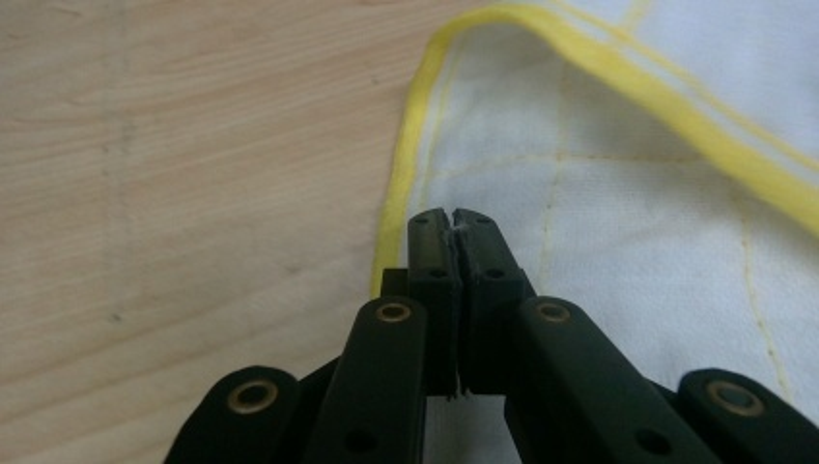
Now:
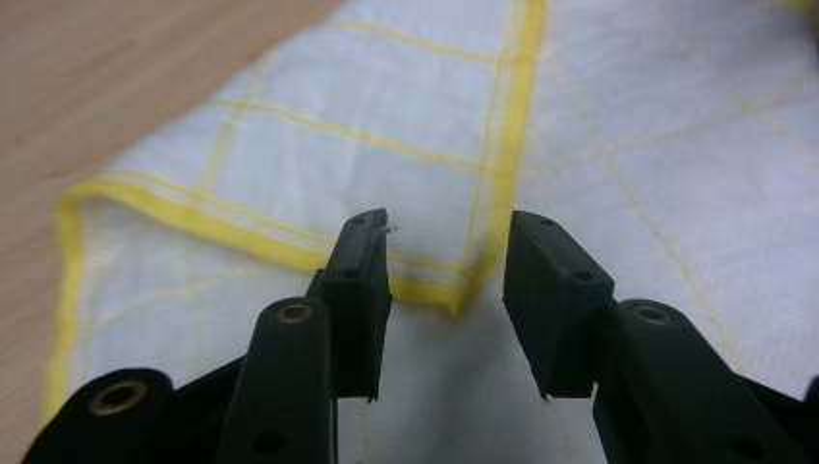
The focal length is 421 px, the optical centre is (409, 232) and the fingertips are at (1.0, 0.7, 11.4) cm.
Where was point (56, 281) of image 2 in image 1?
[401, 123]
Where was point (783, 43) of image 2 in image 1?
out of view
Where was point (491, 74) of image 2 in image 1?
out of view
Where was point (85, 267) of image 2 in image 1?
[427, 118]
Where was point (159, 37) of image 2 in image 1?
out of view
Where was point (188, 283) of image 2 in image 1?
[557, 152]
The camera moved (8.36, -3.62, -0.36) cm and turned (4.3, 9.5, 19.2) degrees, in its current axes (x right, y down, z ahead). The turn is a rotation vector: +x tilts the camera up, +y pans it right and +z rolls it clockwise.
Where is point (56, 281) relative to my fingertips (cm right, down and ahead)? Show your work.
Same point in image 1: (401, 123)
Lens distortion: small
Corrected for the turn = (401, 123) rotated by (-4.3, -9.5, -19.2) degrees = (301, 174)
Disparity in x = 301 - 56 = 245 px
Pixels from centre = 301 - 409 = -108 px
Depth = (focal length * move right - pixels from centre * move ahead) / disparity = (421 * 8.36 - (-108) * (-0.36)) / 245 = (3519.56 - 38.88) / 245 = 3480.68 / 245 = 14.2 cm
Right of the camera ~ -12.1 cm
Down from the camera ~ 1.7 cm
From the fingertips = (right, down, depth) - fingertips = (-12.1, 1.7, 14.2) - (1.0, 0.7, 11.4) = (-13.1, 1.0, 2.8) cm
Between the fingers? no
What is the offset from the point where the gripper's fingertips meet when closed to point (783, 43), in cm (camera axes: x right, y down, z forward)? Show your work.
Same point in image 1: out of view, so can't triangulate
Estimated depth ~ 14.1 cm
Right of the camera = (x - centre x) * depth / focal length = (783 - 409) * 14.1 / 421 = 12.5 cm
Down from the camera = (y - centre y) * depth / focal length = (43 - 232) * 14.1 / 421 = -6.3 cm
From the fingertips = (right, down, depth) - fingertips = (12.5, -6.3, 14.1) - (1.0, 0.7, 11.4) = (11.5, -7.0, 2.7) cm
Between the fingers? no
